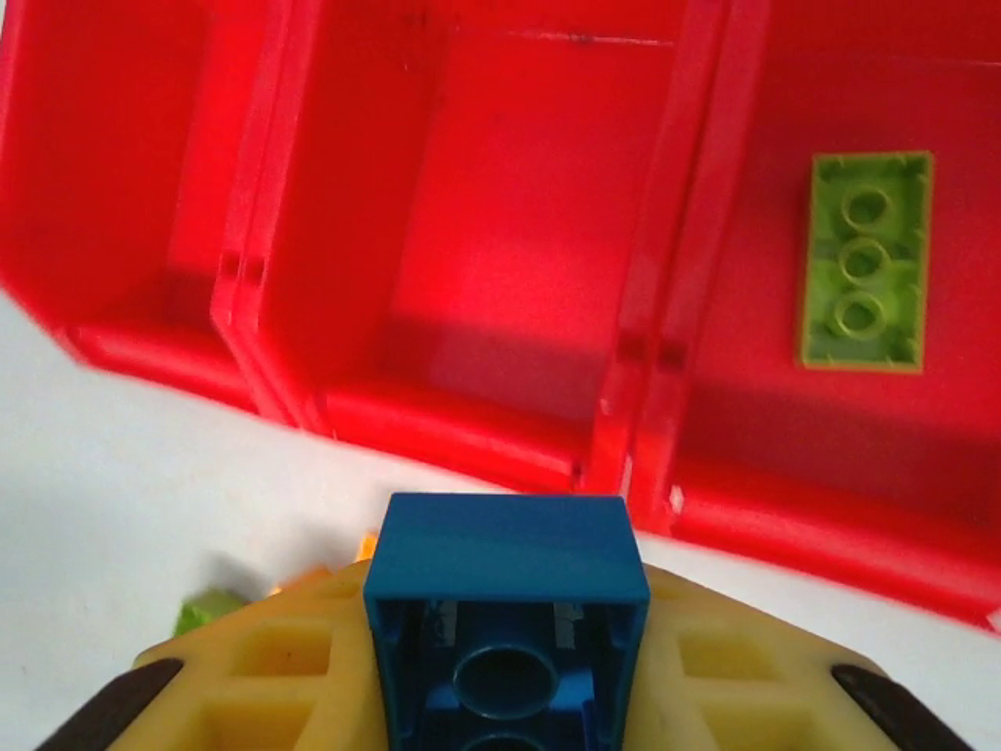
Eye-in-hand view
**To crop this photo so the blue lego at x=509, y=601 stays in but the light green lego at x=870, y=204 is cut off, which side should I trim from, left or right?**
Right

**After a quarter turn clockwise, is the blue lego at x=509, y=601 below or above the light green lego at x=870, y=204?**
Above

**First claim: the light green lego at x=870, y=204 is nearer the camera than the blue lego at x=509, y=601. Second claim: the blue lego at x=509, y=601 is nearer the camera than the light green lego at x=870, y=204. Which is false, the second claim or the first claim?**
The first claim

